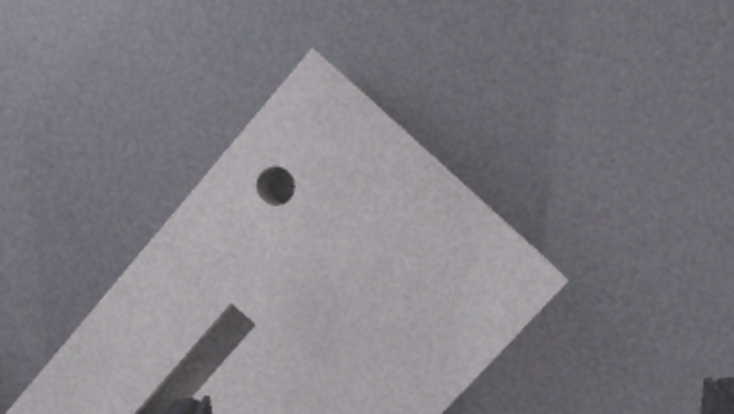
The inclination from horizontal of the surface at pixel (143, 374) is 0 deg.
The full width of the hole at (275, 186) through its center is 0.5in.
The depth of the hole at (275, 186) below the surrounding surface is 0.7in.
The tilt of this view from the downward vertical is 7 deg.
